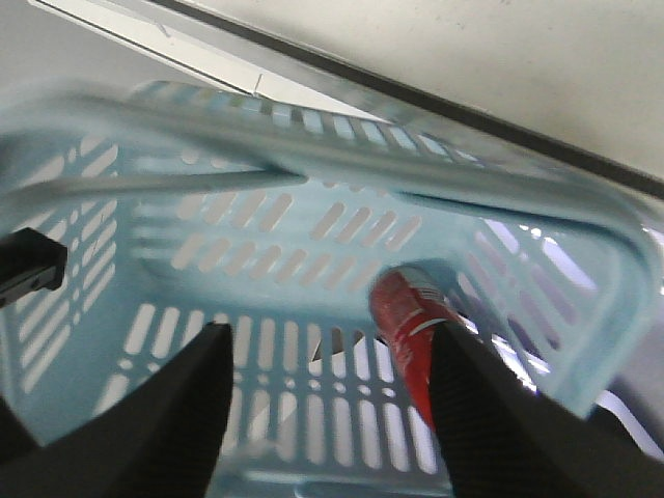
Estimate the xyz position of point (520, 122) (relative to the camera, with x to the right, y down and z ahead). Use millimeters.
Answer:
(77, -45, 212)

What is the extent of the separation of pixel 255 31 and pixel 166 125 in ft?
0.566

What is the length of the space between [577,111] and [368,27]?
102 millimetres

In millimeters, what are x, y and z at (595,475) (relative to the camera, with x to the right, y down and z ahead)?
(32, 30, 63)

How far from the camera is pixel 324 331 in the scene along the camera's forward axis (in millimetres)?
372

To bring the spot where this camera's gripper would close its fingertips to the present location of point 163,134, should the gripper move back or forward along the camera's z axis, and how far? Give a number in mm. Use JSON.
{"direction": "forward", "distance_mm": 22}

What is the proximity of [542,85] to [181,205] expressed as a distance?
0.223 m

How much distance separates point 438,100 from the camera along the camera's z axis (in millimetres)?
229

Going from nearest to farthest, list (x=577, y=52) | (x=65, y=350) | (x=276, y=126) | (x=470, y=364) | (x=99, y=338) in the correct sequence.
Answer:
(x=470, y=364) < (x=276, y=126) < (x=577, y=52) < (x=65, y=350) < (x=99, y=338)

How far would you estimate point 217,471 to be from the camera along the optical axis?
209 mm

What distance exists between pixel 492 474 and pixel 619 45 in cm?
17.3

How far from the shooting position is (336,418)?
0.323 m

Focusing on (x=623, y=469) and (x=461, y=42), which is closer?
(x=623, y=469)

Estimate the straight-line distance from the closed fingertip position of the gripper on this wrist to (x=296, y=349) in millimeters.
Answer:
243

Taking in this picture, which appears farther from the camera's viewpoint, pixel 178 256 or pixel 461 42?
pixel 178 256

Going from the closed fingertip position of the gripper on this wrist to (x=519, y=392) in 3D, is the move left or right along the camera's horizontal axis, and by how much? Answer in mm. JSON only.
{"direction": "right", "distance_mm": 31}

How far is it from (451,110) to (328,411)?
0.201 m

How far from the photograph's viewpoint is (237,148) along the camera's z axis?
5.87 inches

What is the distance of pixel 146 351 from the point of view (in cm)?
33.0

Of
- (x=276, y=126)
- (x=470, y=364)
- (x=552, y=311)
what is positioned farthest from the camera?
(x=552, y=311)

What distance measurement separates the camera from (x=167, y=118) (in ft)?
0.469

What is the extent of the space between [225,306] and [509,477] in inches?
12.26

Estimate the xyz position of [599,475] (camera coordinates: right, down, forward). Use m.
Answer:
(0.032, 0.030, 0.063)

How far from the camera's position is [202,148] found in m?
0.146

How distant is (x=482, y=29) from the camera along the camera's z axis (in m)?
0.218

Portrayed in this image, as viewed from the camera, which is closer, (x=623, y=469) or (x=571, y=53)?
(x=623, y=469)

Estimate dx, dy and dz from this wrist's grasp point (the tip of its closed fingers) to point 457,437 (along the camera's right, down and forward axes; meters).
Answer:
(0.025, 0.011, -0.017)
